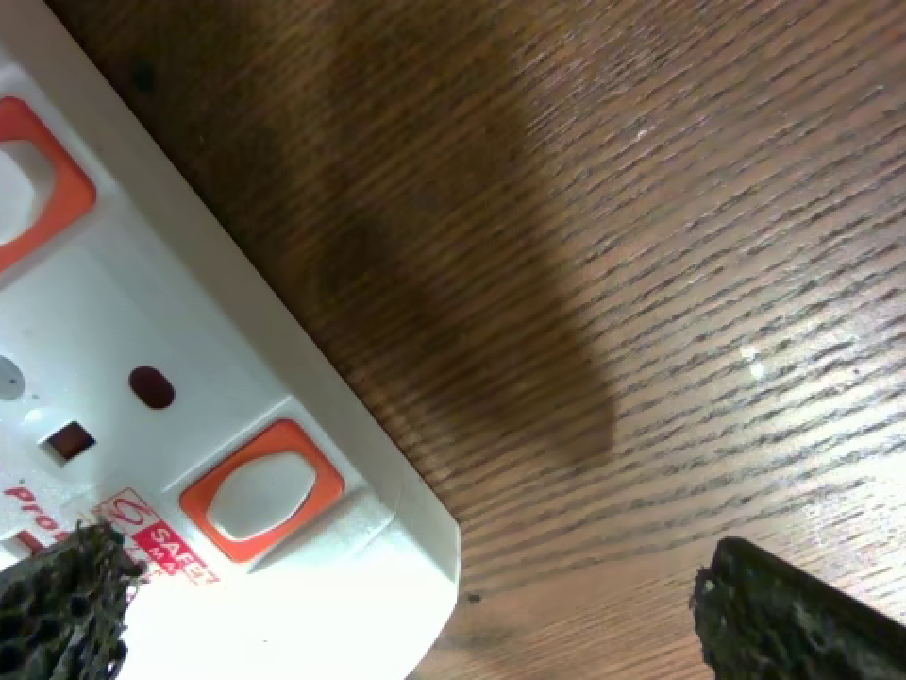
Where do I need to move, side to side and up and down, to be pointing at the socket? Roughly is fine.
Left by 43 mm / up by 33 mm

